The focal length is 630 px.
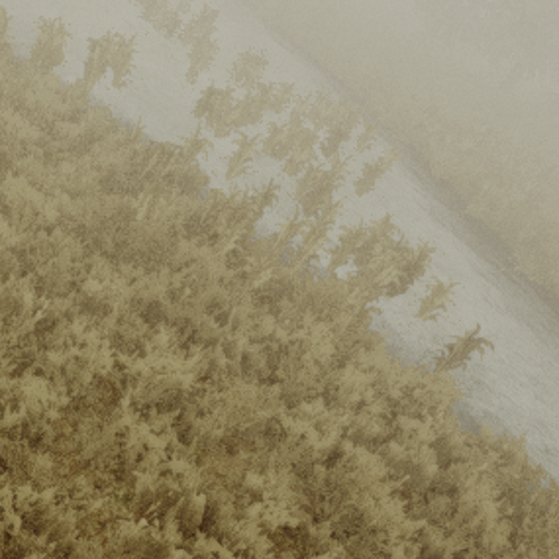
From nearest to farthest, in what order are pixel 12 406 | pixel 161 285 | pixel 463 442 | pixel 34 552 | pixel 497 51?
1. pixel 34 552
2. pixel 12 406
3. pixel 161 285
4. pixel 463 442
5. pixel 497 51

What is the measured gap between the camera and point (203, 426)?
4764 mm

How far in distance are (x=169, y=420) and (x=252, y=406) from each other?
79 centimetres

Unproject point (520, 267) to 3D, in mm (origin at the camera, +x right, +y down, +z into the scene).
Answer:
(4398, -162, 13345)

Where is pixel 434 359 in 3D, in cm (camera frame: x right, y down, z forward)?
(186, 106, 856)

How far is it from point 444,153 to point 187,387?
12.1 m

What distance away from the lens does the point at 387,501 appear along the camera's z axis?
4884mm

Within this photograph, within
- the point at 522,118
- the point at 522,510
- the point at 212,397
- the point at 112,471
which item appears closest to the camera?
the point at 112,471

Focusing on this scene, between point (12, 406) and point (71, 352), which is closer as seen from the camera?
point (12, 406)

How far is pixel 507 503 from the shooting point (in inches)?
239

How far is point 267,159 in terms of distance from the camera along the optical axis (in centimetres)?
1165

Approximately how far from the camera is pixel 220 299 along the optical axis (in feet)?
19.3

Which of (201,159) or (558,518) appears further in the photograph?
(201,159)

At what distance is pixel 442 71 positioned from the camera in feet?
94.2

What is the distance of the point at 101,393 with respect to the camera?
4.77 metres

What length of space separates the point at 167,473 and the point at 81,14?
39.6 ft

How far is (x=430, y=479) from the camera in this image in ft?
19.2

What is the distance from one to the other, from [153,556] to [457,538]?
276 cm

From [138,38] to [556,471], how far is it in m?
11.5

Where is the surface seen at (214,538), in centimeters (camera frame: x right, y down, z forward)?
(-45, 176, 415)

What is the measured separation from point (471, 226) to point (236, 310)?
914cm

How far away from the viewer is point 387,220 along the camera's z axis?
30.3 ft

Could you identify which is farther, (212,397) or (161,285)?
(161,285)
